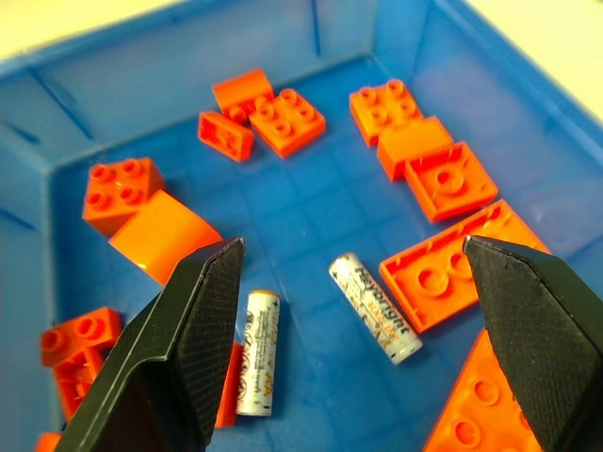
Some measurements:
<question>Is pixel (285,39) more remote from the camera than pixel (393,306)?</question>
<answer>yes</answer>
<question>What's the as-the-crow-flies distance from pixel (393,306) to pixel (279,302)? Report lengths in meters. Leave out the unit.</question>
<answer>0.050</answer>
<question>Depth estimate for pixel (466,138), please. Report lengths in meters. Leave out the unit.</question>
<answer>0.181</answer>
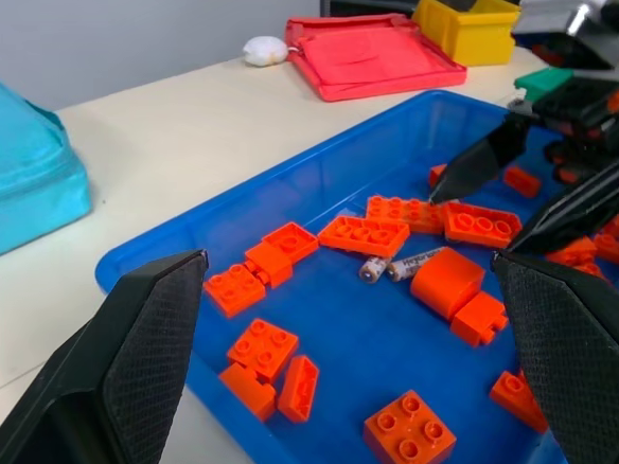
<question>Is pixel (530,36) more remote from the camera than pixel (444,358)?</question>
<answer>no</answer>
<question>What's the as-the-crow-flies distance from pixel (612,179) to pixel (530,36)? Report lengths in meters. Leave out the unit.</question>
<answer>0.078</answer>
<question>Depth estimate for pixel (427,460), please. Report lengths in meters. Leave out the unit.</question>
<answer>0.178</answer>
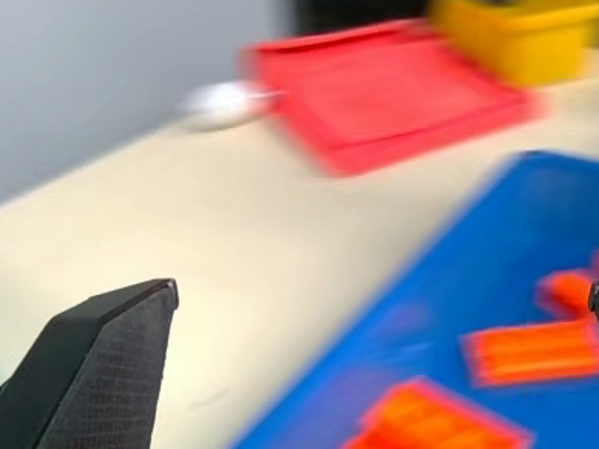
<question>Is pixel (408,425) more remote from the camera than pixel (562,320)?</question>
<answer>no</answer>
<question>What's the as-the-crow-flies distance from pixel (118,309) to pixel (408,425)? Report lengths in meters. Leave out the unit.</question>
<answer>0.200</answer>
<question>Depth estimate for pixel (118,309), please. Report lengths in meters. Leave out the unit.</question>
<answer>0.080</answer>
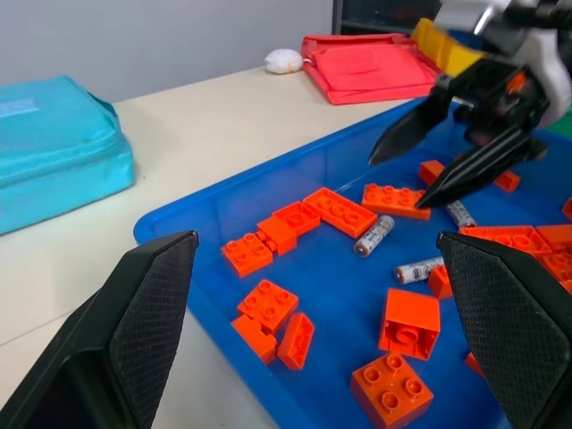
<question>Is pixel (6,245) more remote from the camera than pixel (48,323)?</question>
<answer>yes</answer>
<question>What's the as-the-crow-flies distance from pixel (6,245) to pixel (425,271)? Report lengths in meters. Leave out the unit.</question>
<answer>0.345</answer>
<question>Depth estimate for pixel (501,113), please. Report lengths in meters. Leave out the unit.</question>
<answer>0.221</answer>
